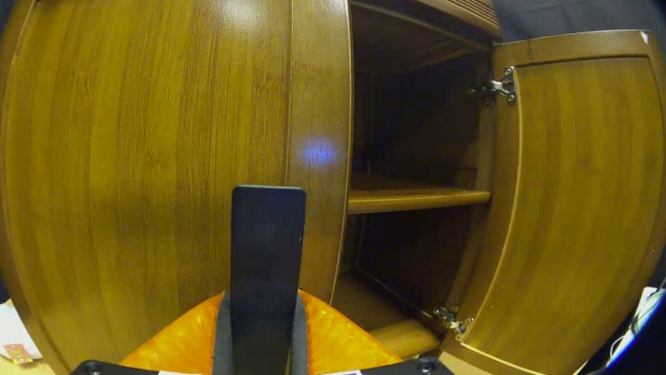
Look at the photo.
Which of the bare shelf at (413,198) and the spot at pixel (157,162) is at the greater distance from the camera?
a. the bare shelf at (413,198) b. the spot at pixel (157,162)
a
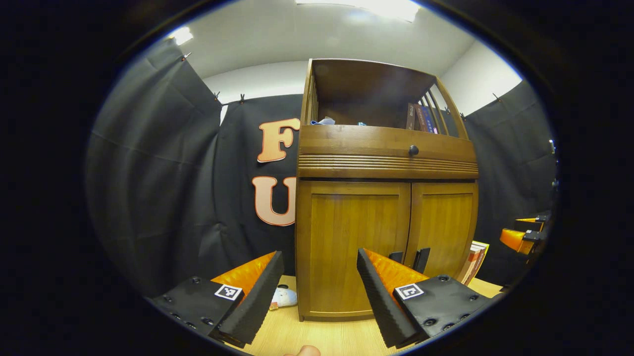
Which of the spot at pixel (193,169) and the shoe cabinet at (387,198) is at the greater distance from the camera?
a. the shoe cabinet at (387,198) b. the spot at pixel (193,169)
b
